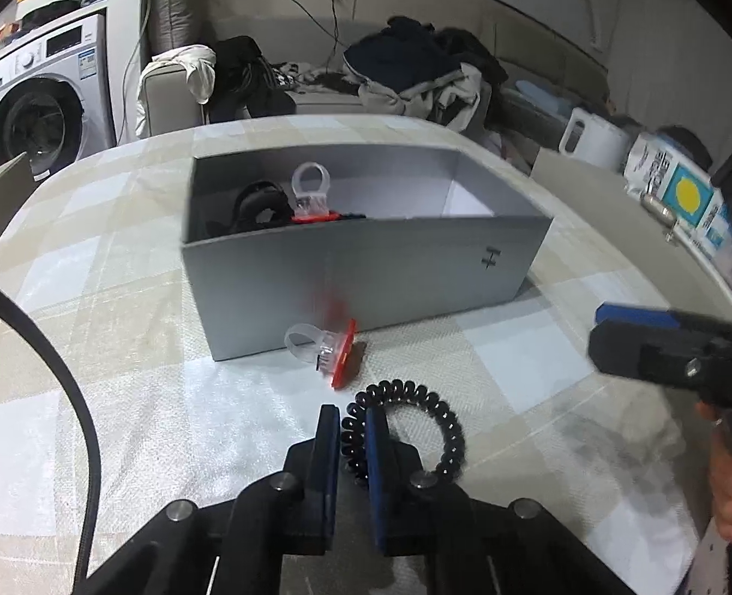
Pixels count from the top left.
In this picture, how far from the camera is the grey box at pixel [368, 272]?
13.9 cm
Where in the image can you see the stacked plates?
I don't see any stacked plates in this image.
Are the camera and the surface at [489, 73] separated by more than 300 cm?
No
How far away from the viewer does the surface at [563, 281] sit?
23.4 cm
